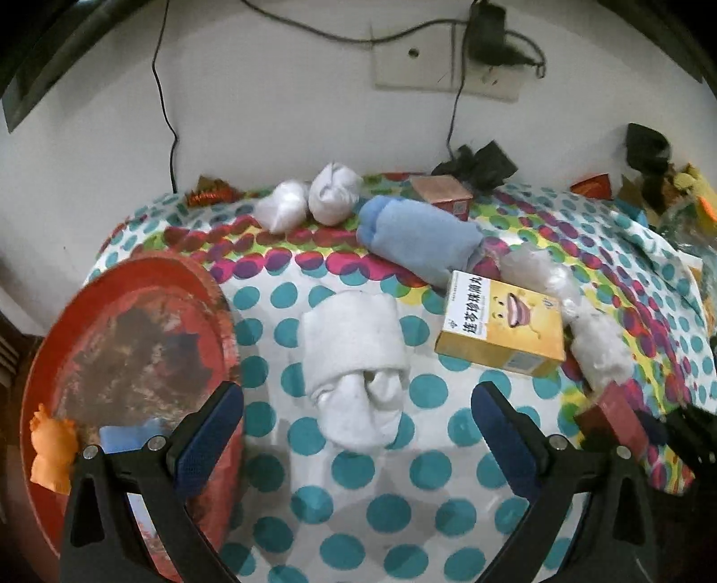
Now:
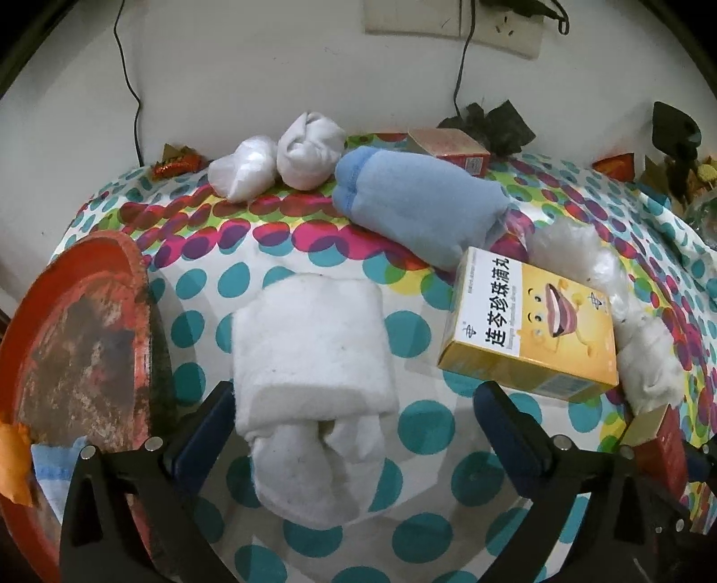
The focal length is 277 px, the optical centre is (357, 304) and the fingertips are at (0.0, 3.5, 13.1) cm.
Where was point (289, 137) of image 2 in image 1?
[320, 185]
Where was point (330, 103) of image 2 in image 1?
[345, 148]
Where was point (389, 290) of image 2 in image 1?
[400, 302]
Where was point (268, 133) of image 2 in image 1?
[298, 177]
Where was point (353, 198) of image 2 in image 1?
[373, 236]
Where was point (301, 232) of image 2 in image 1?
[332, 259]
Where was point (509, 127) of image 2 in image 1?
[493, 165]
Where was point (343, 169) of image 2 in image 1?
[366, 214]
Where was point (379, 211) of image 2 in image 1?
[391, 245]
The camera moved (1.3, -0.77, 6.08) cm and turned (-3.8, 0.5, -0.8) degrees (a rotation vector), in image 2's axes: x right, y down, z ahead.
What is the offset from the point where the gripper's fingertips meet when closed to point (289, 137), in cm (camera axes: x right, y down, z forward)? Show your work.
Same point in image 1: (320, 185)
Lens distortion: too large to triangulate
Depth: about 16.0 cm
Right of the camera: about -4.7 cm
Down from the camera: about -11.4 cm
From the fingertips = (right, down, depth) - fingertips = (-4.7, -11.4, 16.0) - (0.0, 3.5, 13.1) = (-4.7, -14.9, 2.9) cm
Is that point where the fingertips would close? no
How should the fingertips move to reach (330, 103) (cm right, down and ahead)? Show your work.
Same point in image 1: (345, 148)
Lens distortion: too large to triangulate
Depth: about 21.8 cm
Right of the camera: about -2.7 cm
Down from the camera: about -19.7 cm
From the fingertips = (right, down, depth) - fingertips = (-2.7, -19.7, 21.8) - (0.0, 3.5, 13.1) = (-2.7, -23.2, 8.7) cm
Is that point where the fingertips would close? no
